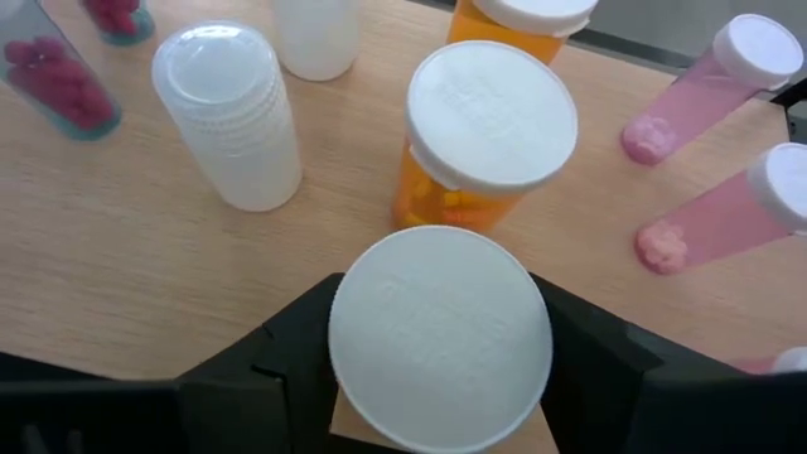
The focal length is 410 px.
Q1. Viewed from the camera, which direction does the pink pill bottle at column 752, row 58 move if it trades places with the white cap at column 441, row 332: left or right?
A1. left

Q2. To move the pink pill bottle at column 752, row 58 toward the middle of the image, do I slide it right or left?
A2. left

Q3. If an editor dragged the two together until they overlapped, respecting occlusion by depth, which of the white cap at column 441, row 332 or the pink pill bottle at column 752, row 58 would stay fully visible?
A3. the white cap

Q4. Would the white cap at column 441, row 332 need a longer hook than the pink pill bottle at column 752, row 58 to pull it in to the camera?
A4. no

